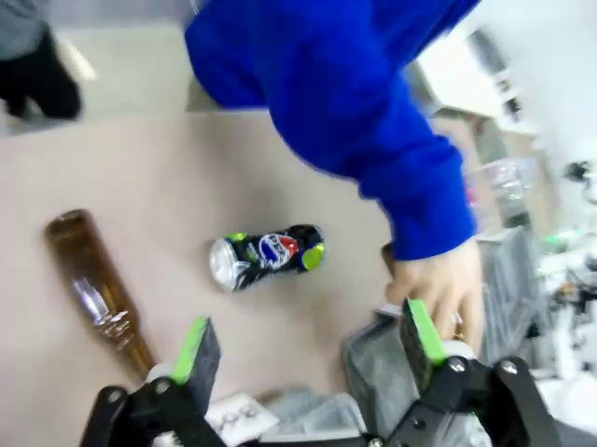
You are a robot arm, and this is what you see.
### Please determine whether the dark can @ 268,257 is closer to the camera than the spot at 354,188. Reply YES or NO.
YES

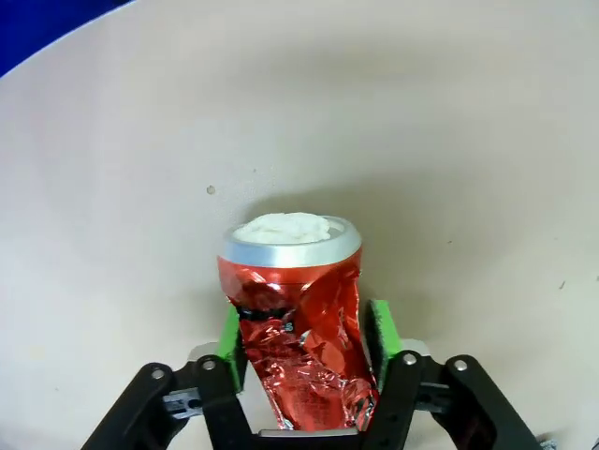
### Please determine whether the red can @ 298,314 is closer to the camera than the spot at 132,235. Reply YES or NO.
YES

